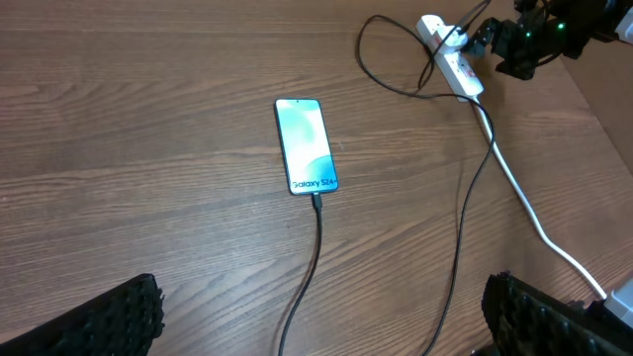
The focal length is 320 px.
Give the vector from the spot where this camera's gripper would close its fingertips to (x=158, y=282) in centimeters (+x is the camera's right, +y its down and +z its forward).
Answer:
(-18.1, 8.5, 27.1)

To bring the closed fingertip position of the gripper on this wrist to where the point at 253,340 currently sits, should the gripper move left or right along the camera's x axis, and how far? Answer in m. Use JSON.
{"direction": "left", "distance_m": 0.074}

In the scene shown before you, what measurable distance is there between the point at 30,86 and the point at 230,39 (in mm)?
277

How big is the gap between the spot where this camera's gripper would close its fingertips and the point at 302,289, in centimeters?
34.0

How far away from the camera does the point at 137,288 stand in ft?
0.28

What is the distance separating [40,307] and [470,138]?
689 millimetres

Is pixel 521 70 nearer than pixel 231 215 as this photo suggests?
No

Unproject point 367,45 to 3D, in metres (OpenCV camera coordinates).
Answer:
(0.098, -0.260, 0.629)

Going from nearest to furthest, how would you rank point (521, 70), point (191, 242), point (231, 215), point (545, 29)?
point (191, 242)
point (231, 215)
point (545, 29)
point (521, 70)

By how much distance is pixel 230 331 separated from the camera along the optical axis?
1.221ft

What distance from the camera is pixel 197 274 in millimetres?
383

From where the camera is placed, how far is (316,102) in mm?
524

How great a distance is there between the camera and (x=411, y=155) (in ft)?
1.85

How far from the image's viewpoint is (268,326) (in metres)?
0.39

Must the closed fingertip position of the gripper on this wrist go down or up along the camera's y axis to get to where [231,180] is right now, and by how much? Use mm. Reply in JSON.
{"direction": "up", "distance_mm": 31}

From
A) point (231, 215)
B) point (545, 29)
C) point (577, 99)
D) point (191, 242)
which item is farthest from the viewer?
point (577, 99)

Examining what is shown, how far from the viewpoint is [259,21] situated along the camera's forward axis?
561 millimetres

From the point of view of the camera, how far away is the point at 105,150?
1.306ft

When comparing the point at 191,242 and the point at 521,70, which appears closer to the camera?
the point at 191,242

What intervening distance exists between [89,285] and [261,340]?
199 millimetres

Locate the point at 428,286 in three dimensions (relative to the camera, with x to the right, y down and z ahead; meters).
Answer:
(0.167, 0.161, 0.480)

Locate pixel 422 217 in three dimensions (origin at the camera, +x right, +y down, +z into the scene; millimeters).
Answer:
(172, 62, 523)

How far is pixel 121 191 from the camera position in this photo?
0.39m

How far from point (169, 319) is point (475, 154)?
0.57 meters

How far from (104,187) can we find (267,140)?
0.709 ft

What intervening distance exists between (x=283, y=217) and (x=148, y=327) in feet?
1.16

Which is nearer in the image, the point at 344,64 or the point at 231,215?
the point at 231,215
